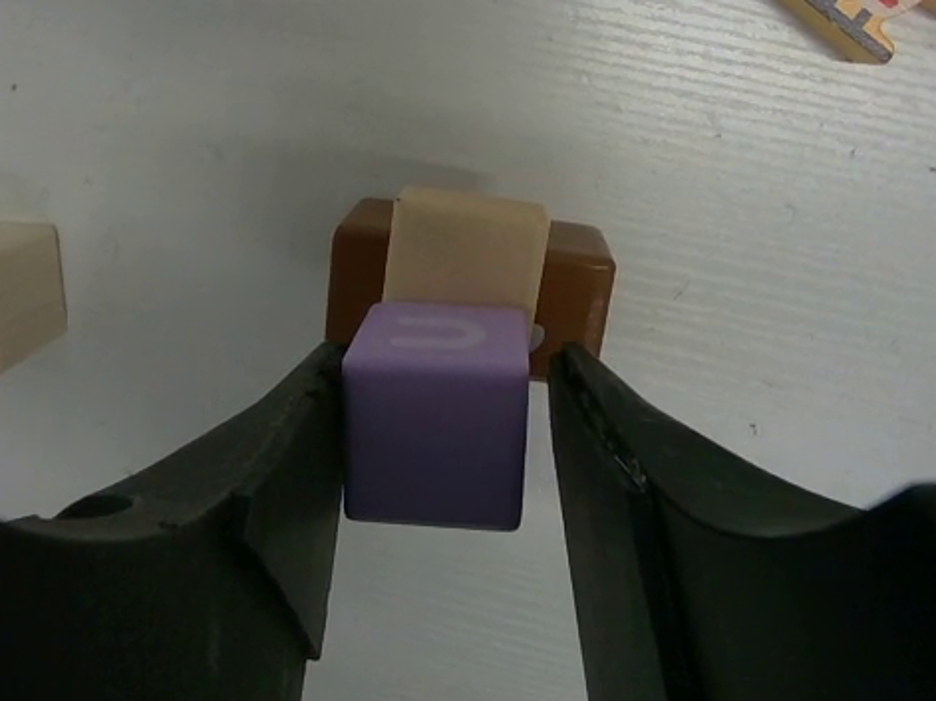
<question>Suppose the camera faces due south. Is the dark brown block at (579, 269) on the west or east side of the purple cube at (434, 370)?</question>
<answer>West.</answer>
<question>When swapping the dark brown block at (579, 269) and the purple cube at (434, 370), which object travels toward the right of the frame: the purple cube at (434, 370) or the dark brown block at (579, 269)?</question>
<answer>The purple cube.</answer>
